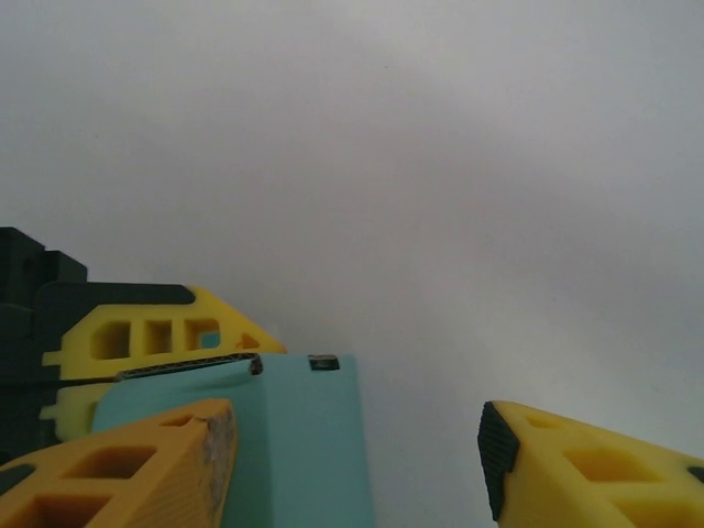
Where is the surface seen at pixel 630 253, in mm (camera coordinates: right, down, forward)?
(114, -4, 176)

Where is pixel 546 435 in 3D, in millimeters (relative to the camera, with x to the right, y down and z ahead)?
(33, 30, 74)

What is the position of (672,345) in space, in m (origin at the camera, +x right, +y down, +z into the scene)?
(0.125, 0.032, 0.167)

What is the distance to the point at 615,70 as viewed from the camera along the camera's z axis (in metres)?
0.19

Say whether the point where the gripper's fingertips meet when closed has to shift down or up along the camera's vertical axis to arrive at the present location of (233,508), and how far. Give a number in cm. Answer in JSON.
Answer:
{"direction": "down", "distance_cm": 2.0}

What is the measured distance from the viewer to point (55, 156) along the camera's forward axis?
267 millimetres

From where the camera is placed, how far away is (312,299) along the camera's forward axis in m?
0.21

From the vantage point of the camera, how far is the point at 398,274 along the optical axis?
0.20 meters

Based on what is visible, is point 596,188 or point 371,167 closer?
point 596,188

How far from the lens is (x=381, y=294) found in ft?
0.66

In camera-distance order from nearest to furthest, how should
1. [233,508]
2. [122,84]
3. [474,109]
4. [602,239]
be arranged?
[233,508]
[602,239]
[474,109]
[122,84]

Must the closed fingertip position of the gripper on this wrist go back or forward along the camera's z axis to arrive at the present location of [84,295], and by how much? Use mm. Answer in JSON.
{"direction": "forward", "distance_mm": 40}

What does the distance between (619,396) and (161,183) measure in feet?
0.81

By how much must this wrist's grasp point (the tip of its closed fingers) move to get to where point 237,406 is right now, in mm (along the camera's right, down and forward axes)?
(-30, -1, 11)

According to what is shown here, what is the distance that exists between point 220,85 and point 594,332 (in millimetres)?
228

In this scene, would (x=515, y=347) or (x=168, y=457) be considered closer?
(x=168, y=457)

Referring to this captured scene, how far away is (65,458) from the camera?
0.07 meters

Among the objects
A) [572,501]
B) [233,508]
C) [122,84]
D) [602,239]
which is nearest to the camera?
[572,501]

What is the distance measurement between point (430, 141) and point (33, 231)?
24.4 cm

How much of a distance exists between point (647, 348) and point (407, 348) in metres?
0.10

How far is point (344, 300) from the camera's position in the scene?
0.671 ft

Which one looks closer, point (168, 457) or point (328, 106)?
point (168, 457)

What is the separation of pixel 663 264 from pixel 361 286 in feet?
0.41

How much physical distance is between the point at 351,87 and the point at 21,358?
18.1 cm

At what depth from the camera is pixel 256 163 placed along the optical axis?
0.23 metres

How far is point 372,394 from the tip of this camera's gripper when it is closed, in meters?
0.10

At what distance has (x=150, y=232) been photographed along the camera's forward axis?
0.24 m
